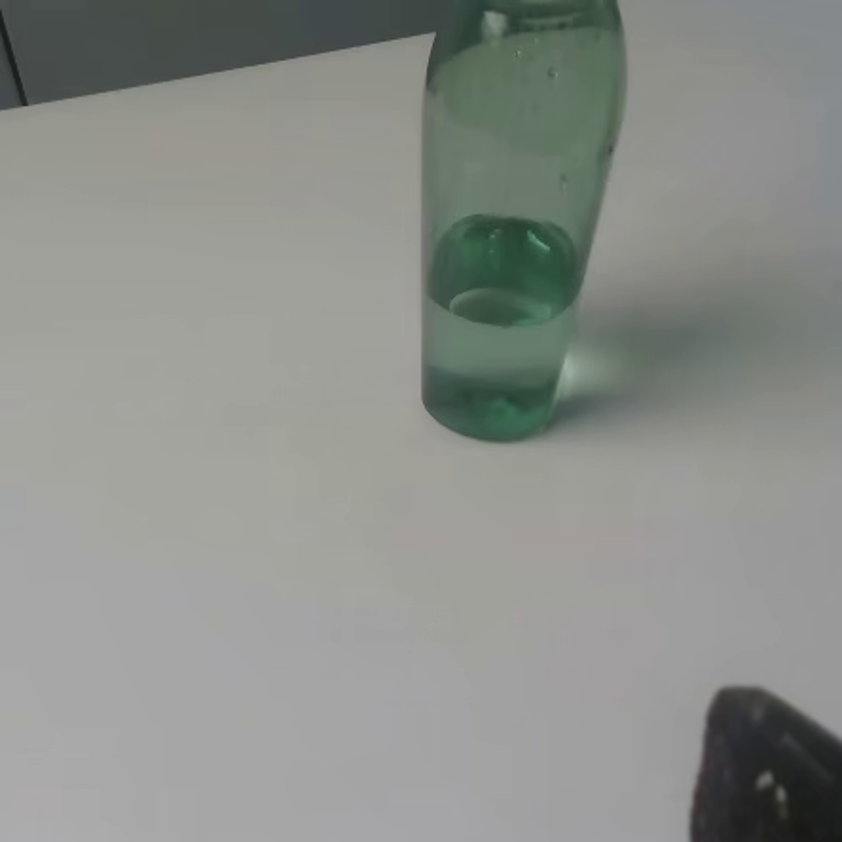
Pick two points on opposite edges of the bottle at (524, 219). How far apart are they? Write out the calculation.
Real span ≈ 5.9 cm
Endpoints: (423, 216), (596, 222)
Apparent span = sqrt((596 - 423)^2 + (222 - 216)^2) = 173 px
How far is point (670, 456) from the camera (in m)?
0.474
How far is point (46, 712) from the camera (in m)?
0.415
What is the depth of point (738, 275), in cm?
54.1
